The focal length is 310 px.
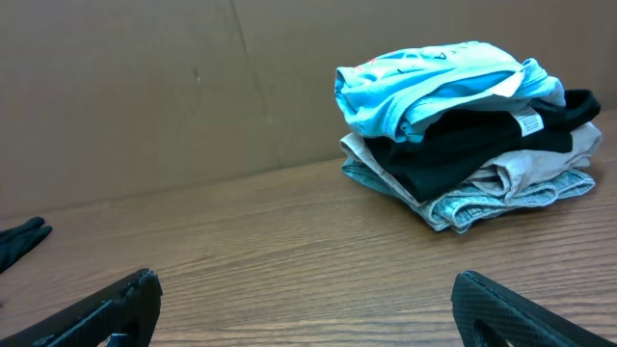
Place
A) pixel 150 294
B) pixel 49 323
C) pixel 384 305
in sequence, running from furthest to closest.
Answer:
pixel 384 305 > pixel 150 294 > pixel 49 323

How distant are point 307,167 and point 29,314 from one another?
477 millimetres

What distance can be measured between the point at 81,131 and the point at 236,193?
1.146 feet

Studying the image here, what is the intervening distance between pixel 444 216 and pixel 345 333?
0.533 ft

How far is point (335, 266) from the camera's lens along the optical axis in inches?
14.28

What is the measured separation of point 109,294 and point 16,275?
642 millimetres

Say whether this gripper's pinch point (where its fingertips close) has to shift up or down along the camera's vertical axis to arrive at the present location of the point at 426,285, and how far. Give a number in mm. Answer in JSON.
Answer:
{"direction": "down", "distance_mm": 78}

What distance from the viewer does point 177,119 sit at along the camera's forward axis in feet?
1.999

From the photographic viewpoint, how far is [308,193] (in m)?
0.536

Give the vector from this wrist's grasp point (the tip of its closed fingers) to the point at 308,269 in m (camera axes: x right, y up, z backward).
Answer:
(0.004, -0.080, -0.275)

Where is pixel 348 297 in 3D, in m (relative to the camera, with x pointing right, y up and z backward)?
(0.044, -0.128, -0.318)

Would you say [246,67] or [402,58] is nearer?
[402,58]

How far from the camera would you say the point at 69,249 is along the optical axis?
0.557 metres

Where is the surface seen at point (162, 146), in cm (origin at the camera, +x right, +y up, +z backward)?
(-29.5, 5.4, -64.2)

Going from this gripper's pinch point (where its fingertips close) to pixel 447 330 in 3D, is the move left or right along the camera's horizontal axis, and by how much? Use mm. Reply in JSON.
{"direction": "right", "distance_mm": 121}

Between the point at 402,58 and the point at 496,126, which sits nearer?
the point at 496,126

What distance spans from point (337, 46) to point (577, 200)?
0.399 meters

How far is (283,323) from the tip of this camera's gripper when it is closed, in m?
0.244

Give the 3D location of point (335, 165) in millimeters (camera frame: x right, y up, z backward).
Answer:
(57, 13, -612)

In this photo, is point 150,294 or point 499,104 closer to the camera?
point 150,294

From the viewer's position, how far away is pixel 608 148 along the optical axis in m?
0.441

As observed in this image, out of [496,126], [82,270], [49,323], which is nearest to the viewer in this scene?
[49,323]

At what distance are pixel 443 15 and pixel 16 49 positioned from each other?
0.739 meters

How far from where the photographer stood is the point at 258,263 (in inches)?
15.76

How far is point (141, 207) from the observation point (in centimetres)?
65.1

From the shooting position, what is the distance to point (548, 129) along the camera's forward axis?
1.092 feet

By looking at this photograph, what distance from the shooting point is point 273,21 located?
1.685ft
